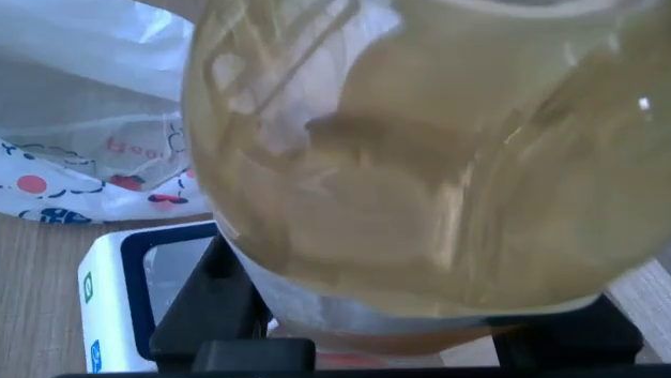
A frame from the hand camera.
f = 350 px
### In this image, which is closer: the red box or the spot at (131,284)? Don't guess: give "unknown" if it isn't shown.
unknown

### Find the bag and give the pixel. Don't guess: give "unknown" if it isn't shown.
(81,115)

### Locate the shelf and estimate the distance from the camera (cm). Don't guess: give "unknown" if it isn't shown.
unknown

